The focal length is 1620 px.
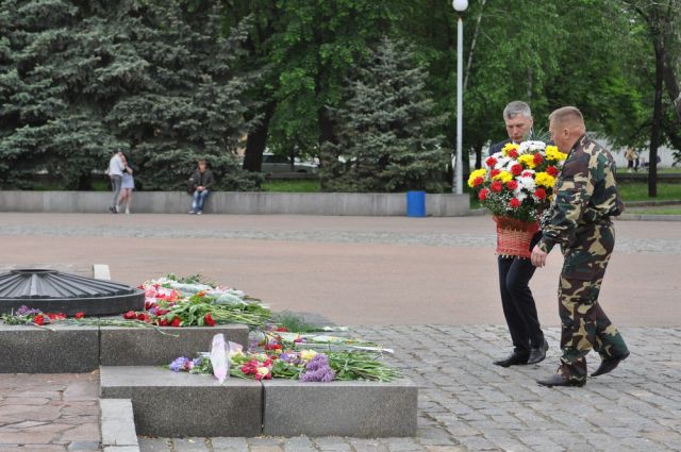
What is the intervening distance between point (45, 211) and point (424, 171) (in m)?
10.7

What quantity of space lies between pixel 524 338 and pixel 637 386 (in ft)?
4.35

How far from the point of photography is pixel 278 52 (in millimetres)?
47941

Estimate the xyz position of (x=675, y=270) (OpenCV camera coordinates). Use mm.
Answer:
(4727, 631, 22880)

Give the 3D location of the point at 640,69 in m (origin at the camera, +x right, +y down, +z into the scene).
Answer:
(10.90, -5.69, 58.93)

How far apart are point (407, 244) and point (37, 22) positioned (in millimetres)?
21726

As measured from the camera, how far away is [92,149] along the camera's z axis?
149 ft

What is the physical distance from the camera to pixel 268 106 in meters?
54.3

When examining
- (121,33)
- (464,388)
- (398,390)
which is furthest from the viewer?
(121,33)

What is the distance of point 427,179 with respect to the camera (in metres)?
46.9

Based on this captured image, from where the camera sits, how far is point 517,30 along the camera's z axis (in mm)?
50206

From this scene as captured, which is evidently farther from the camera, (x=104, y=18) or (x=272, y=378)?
(x=104, y=18)

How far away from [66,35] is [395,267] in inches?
1032

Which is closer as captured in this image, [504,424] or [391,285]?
[504,424]

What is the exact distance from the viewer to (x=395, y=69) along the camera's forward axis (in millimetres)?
46851

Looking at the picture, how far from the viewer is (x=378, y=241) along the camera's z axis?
99.7 ft

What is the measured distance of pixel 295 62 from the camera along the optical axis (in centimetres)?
4819

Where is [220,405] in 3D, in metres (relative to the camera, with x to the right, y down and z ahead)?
(-0.61, 0.91, 8.22)

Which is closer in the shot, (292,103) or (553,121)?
(553,121)

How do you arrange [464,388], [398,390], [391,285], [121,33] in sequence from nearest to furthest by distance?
[398,390]
[464,388]
[391,285]
[121,33]

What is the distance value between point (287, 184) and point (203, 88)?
2307 cm

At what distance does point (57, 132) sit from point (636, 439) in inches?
1535

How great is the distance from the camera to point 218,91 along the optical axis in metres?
46.7
